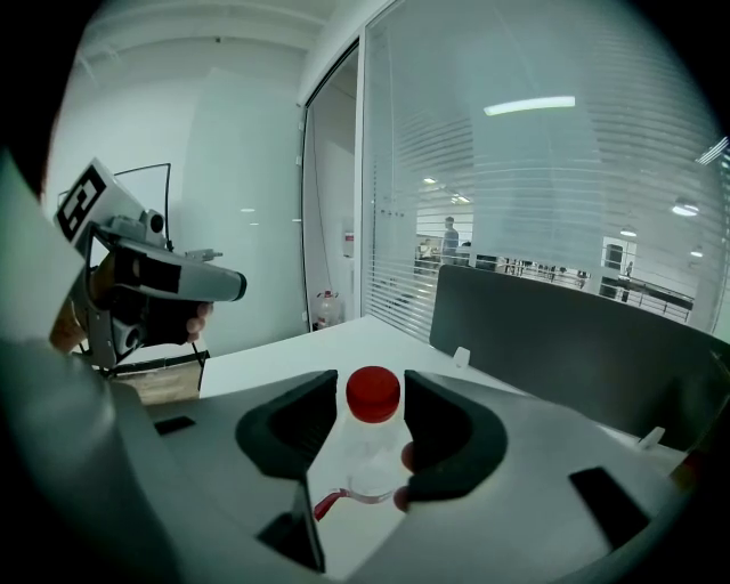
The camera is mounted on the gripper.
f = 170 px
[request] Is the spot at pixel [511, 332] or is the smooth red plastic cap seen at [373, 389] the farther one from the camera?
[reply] spot at pixel [511, 332]
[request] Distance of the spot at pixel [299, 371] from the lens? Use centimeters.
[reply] 38.1
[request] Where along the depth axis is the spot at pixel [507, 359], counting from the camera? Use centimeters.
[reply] 30.3
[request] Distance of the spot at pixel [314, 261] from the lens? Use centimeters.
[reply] 176.9
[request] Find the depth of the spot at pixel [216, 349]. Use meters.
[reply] 0.989
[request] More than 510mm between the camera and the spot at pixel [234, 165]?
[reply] Yep
